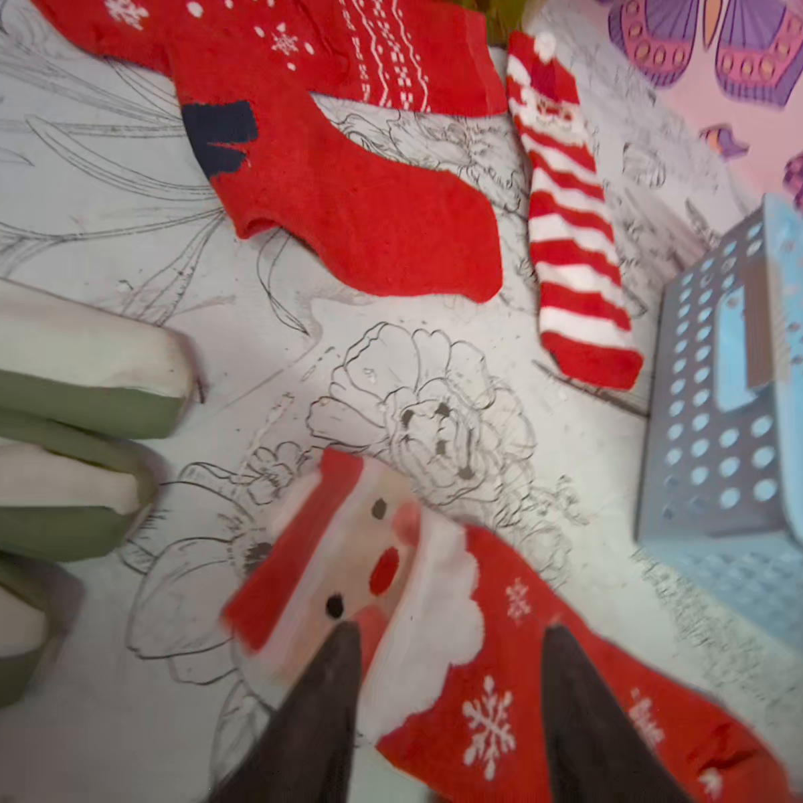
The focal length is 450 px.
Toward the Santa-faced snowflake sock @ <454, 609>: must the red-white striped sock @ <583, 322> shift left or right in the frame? left
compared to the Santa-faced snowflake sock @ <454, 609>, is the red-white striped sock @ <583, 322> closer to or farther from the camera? farther
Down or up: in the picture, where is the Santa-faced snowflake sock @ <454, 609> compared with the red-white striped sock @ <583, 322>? down
